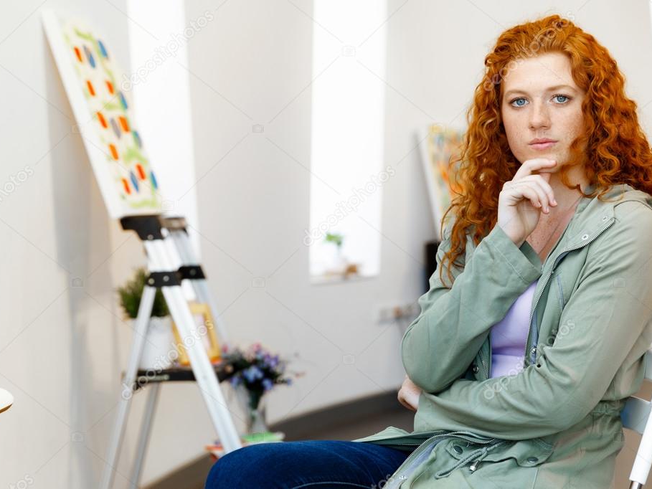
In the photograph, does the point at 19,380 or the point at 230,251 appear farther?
the point at 230,251

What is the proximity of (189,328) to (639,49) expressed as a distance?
155 inches

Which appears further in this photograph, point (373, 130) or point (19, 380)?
point (373, 130)

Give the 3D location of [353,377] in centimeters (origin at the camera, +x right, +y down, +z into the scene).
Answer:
(17, 81, 484)

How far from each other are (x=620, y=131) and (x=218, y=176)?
8.14 ft

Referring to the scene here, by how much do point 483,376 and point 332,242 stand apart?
11.4 ft

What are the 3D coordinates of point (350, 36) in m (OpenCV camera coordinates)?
(0.15, -1.28, 4.88)

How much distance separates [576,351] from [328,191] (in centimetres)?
371

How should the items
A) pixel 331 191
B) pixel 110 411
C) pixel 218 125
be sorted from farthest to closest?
pixel 331 191 → pixel 218 125 → pixel 110 411

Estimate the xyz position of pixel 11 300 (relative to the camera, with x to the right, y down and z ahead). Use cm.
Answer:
(-90, 16, 226)

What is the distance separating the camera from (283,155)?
4.23 meters

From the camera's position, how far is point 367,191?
16.3 feet

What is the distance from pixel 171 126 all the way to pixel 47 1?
1.10 m

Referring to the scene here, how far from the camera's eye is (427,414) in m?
1.49

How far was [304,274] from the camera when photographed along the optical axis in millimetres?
4420

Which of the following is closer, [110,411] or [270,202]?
[110,411]

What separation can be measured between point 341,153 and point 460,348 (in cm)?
363

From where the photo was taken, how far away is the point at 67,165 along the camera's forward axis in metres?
2.60

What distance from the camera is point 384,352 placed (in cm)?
504

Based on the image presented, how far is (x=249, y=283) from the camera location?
397 centimetres

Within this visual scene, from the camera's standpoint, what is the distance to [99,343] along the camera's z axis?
9.32 ft

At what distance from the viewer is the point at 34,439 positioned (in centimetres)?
237

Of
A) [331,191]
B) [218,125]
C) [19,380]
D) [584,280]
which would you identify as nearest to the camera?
[584,280]
